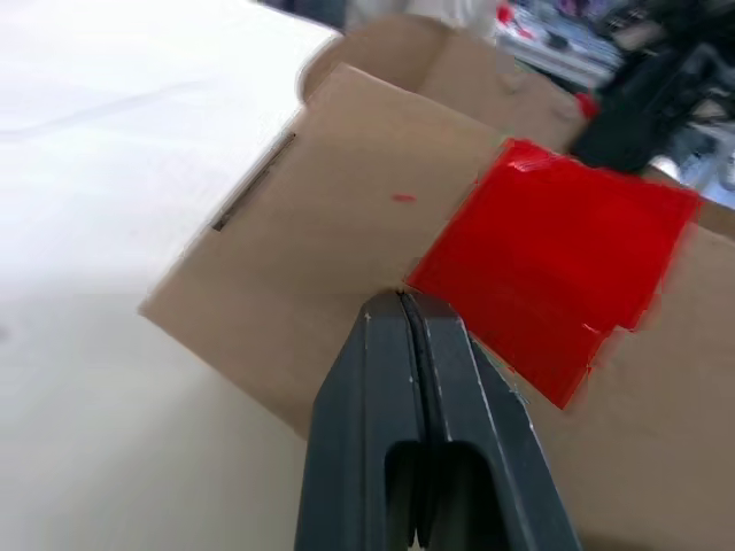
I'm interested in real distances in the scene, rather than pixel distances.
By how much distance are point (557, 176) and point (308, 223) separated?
0.199ft

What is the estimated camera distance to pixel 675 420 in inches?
3.68

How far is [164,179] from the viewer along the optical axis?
0.836ft

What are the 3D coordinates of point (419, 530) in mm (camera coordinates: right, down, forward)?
(7, 36, 63)

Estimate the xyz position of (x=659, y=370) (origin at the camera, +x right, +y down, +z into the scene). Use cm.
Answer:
(6.2, 2.0, 9.5)

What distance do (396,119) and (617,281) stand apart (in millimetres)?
66

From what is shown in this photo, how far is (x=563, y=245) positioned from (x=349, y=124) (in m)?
0.061

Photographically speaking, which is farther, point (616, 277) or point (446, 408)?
point (616, 277)

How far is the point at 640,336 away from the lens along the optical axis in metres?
0.095

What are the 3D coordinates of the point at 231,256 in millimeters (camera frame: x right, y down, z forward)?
(-32, -5, 108)

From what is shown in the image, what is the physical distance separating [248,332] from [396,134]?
0.203 feet

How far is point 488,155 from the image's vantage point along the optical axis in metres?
0.113

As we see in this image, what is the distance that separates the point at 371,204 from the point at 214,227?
0.039 meters

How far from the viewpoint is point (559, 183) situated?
107 mm

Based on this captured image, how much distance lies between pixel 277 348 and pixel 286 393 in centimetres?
1.1

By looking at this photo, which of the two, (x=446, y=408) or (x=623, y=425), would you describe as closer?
(x=446, y=408)

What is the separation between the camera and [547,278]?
98 millimetres

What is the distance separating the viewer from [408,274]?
103mm

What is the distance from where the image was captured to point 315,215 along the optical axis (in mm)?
111

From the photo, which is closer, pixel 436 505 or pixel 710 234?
pixel 436 505

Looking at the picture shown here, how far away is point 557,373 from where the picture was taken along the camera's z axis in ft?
0.311
